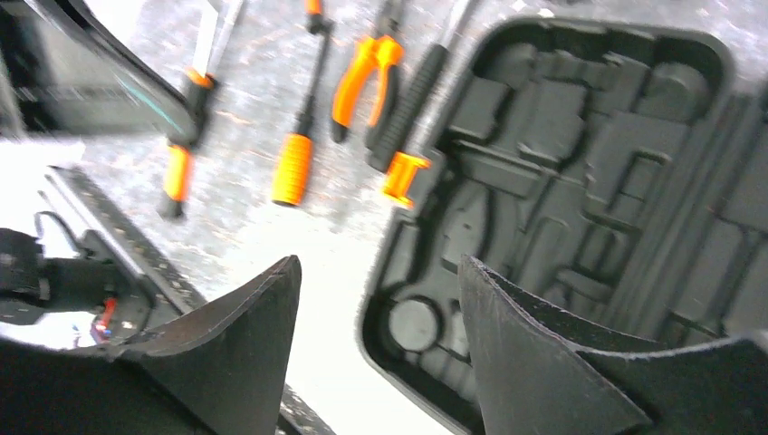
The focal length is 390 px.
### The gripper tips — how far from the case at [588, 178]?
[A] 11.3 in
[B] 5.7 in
[B]

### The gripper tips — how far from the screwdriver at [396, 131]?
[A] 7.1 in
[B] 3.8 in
[A]

